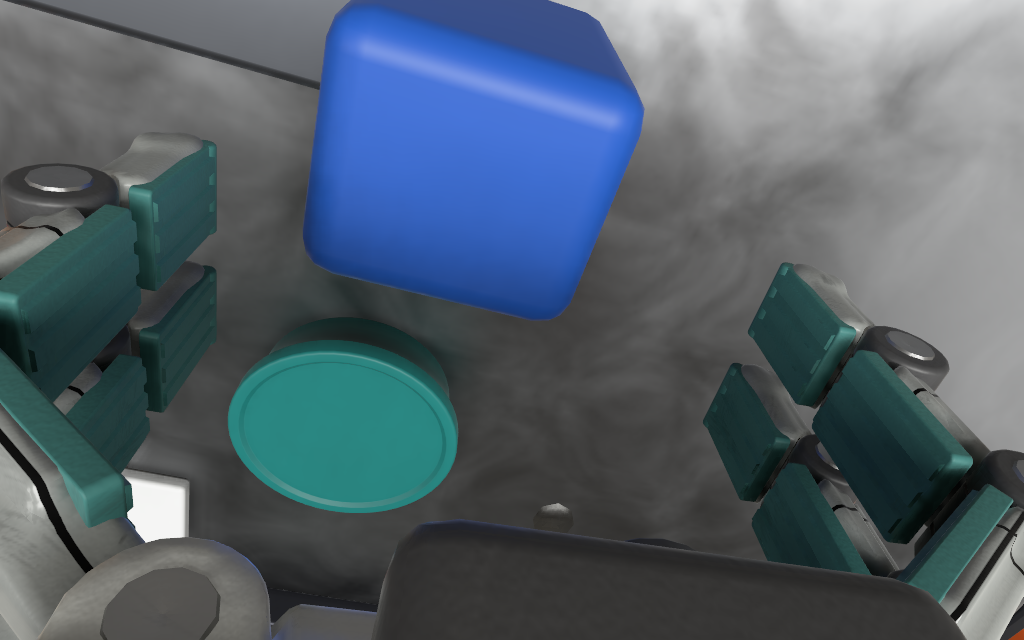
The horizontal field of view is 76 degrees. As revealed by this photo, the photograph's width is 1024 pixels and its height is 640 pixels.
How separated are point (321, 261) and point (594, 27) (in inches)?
3.30

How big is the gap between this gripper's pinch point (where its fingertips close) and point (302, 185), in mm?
152

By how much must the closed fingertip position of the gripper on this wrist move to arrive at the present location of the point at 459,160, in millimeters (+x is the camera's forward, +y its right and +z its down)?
(-29, -5, -25)

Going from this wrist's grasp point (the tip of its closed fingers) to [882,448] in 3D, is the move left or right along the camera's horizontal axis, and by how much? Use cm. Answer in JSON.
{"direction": "right", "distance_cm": 6.5}

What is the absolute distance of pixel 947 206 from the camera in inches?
10.84

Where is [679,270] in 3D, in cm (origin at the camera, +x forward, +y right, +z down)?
(29.3, 7.4, -2.2)

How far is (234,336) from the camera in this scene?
31.2 centimetres

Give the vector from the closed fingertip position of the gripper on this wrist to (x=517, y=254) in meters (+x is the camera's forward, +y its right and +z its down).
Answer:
(-0.017, 0.005, -0.009)

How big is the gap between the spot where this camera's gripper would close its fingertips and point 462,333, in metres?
0.164

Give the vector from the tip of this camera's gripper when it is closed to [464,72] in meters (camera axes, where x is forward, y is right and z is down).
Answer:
(-0.037, -0.004, -0.038)

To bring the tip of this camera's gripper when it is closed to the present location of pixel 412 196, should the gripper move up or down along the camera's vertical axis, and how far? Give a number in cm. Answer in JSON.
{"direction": "up", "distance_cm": 1.9}

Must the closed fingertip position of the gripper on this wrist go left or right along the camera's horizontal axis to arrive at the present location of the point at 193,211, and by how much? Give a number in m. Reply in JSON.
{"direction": "left", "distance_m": 0.055}

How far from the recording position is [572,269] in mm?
136

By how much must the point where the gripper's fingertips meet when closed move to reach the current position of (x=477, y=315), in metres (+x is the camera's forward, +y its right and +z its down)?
(0.156, -0.012, 0.003)

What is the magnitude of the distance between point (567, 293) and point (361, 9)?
0.067 m

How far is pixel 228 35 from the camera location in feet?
0.669

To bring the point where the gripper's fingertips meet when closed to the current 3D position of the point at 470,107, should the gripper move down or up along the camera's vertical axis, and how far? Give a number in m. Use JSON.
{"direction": "up", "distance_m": 0.033}

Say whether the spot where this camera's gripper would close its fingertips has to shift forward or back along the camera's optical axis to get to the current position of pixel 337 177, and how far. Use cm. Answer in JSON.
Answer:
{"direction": "back", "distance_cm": 2.6}

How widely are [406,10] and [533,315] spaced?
6.4cm

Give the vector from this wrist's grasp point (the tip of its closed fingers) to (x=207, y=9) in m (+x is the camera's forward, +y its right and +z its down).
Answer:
(0.050, -0.088, -0.089)
